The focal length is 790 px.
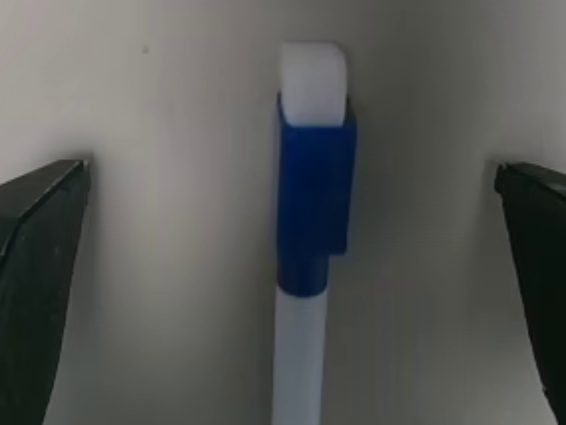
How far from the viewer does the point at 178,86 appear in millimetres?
111

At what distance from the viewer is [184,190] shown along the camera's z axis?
121 millimetres

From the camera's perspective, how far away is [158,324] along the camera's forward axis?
13.6cm

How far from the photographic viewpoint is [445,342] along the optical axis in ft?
0.468

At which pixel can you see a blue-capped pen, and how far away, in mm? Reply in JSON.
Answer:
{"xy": [311, 228], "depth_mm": 121}

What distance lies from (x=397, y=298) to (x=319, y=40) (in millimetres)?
49

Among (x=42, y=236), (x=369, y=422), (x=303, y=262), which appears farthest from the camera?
(x=369, y=422)

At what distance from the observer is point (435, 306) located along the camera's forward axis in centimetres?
13.8

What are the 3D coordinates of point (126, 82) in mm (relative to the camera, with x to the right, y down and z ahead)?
(-22, -19, 110)

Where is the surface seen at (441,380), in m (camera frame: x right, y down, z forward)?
(0.028, 0.030, 0.148)

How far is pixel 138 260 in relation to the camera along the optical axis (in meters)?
0.128

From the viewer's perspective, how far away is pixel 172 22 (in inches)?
4.16

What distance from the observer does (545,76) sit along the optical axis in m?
0.115

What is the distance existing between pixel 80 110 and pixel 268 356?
0.057 metres

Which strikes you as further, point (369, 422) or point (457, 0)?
point (369, 422)

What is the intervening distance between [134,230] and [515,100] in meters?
0.061

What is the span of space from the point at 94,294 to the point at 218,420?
0.118 ft

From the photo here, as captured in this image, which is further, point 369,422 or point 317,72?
point 369,422
